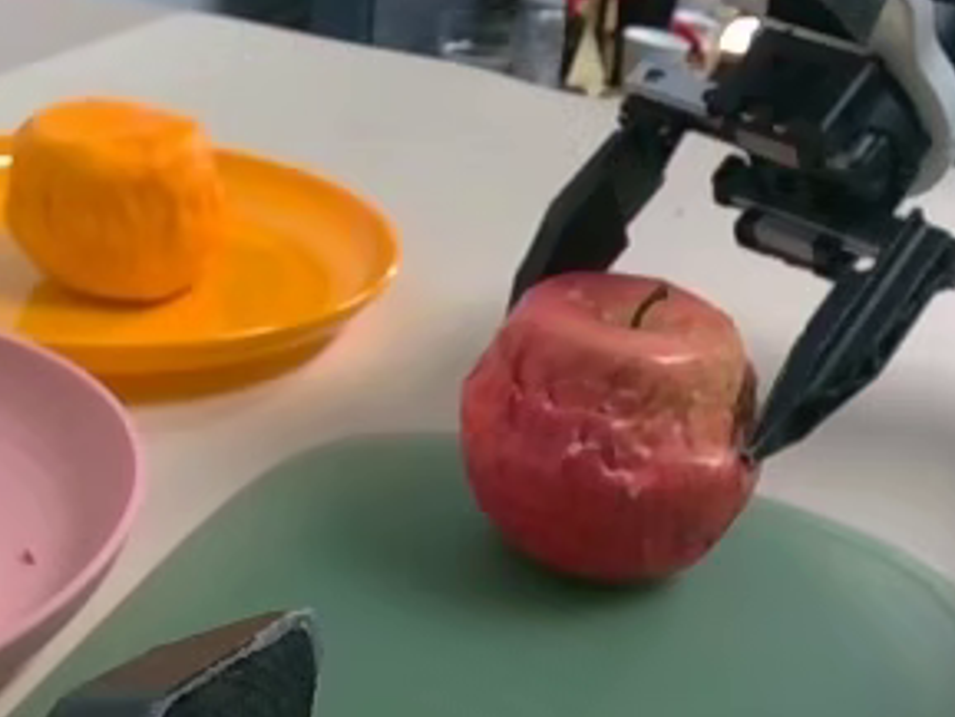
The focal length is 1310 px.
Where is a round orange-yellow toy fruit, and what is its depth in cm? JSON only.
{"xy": [110, 183], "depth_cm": 39.2}
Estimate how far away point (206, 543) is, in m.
0.32
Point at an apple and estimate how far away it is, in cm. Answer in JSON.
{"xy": [609, 391], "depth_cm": 29.5}
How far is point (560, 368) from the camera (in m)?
0.30
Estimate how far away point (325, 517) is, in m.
0.34
